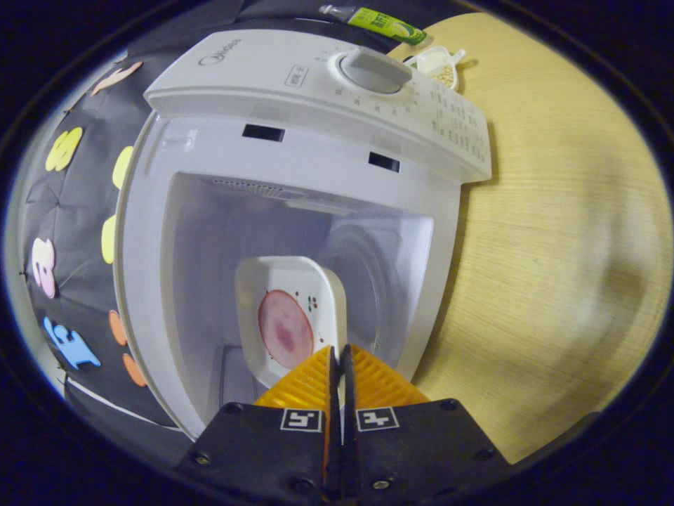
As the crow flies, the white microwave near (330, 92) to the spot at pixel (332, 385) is 16.3 cm.
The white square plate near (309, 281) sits 16.1 cm from the camera.
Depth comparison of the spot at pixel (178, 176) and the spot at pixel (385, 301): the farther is the spot at pixel (385, 301).
